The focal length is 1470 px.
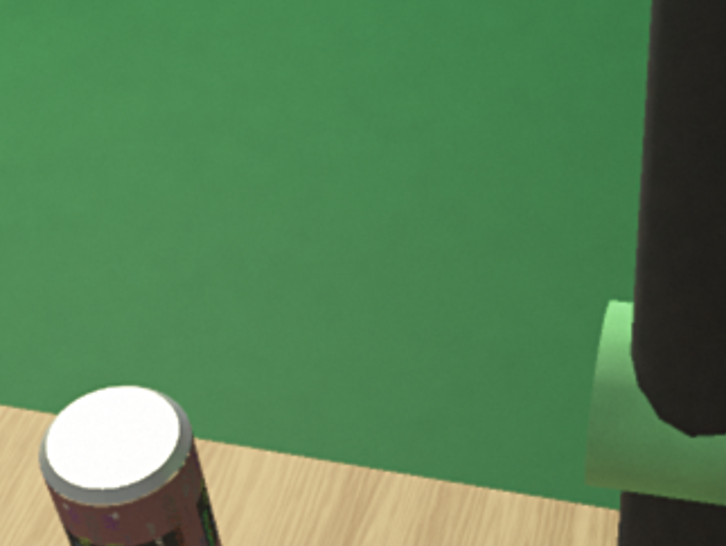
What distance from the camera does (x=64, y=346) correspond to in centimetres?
177.2

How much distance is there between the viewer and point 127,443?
51.7 centimetres

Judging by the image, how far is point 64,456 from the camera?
51.5 centimetres

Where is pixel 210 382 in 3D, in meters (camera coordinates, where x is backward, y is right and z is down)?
(-1.712, -0.175, 0.126)

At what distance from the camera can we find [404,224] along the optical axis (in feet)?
6.169

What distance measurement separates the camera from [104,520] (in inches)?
20.06

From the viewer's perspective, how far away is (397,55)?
213.9 centimetres

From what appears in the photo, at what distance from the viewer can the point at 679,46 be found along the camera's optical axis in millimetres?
323

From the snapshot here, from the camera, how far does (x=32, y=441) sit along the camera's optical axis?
2.291ft

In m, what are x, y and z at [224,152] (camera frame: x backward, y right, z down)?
(-2.010, -0.184, -0.161)

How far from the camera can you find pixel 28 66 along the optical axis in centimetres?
218.0
